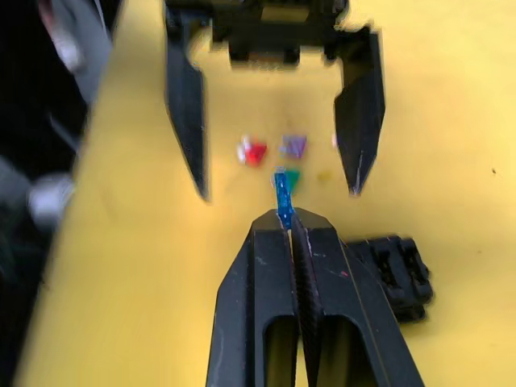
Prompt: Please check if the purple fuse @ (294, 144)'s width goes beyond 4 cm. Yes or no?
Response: No

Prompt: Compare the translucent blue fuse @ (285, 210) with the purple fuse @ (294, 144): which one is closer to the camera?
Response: The translucent blue fuse

